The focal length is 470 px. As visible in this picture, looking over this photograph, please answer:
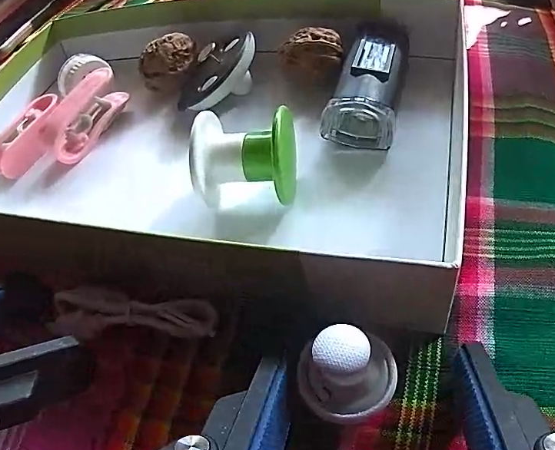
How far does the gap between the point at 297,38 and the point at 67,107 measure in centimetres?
11.0

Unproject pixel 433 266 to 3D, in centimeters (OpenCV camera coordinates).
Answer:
(3.5, 0.9, 10.1)

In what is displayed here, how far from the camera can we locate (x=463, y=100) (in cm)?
13.5

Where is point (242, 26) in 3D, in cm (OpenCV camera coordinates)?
(-2.1, -10.0, 22.6)

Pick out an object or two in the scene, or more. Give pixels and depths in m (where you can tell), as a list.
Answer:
- dark clear-ended cylinder [367, 91]
- box [374, 272]: 0.108 m

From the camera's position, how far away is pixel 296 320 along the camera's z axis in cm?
13.7

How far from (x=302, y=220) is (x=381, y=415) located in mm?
72

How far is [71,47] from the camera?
0.871 ft

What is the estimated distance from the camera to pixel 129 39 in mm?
251

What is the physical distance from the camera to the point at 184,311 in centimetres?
13.9

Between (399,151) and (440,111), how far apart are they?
3.1 centimetres

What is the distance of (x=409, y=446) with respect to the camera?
109 millimetres

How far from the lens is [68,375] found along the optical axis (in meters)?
0.123

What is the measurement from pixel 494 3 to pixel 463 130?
0.184 m

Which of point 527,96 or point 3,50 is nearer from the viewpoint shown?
point 527,96

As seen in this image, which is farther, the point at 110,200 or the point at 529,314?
the point at 110,200

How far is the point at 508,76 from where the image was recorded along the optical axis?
0.647 ft

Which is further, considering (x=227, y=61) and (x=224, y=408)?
(x=227, y=61)
